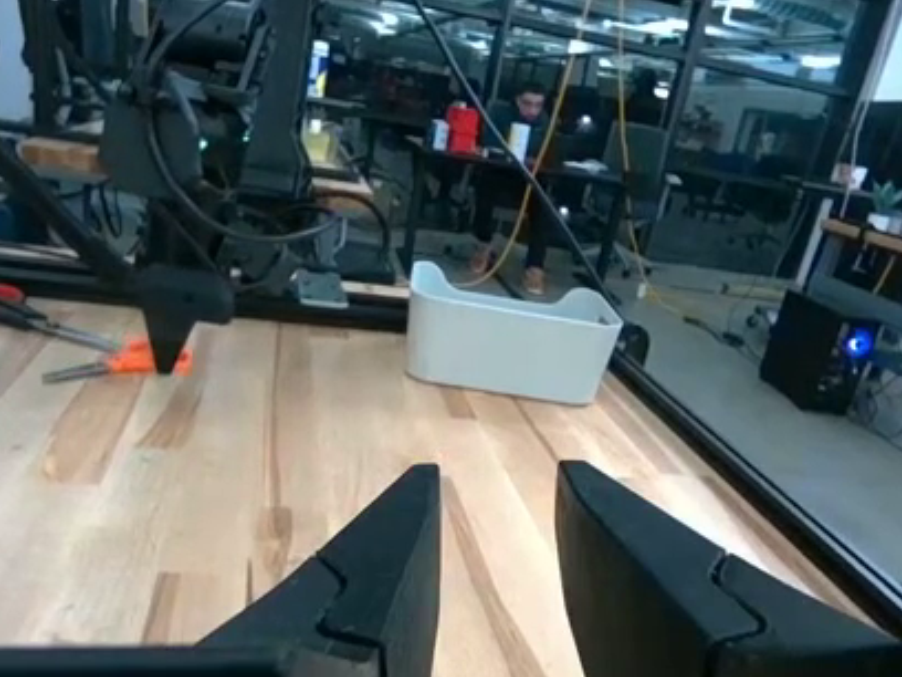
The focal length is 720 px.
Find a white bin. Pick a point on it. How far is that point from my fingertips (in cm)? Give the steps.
Where the fingertips would meet: pixel (518, 508), depth ≈ 10.9 cm
White bin: pixel (500, 344), depth ≈ 63.5 cm
Ahead = object depth - fingertip depth = 63.5 - 10.9 = 52.6 cm
Right of the fingertips ≈ 3.5 cm
Down from the fingertips ≈ -5.5 cm
Straight-line distance = sqrt(ahead^2 + right^2 + down^2) = sqrt(52.6^2 + 3.5^2 + (-5.5)^2) = 53.0 cm
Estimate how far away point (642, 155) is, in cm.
453.0
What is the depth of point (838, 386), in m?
3.40
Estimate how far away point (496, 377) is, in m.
0.65
